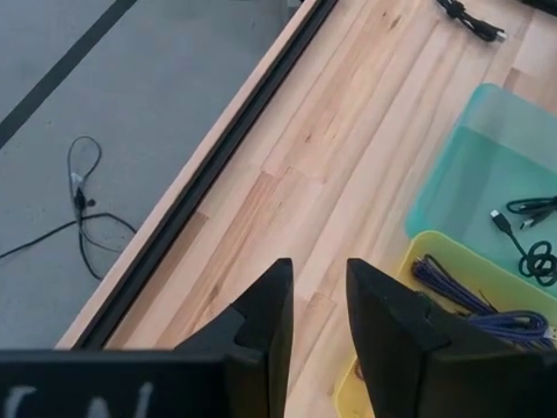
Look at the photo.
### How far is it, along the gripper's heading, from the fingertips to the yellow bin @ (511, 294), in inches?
8.5

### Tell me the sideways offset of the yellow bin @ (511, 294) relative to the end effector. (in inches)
right: 8.0

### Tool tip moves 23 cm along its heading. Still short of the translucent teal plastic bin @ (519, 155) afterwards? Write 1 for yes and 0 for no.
1

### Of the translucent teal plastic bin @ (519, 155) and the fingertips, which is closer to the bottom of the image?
the fingertips

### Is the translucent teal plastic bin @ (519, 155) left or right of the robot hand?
right

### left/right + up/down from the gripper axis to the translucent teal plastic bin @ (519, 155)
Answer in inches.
right: 10.6 and down: 1.3

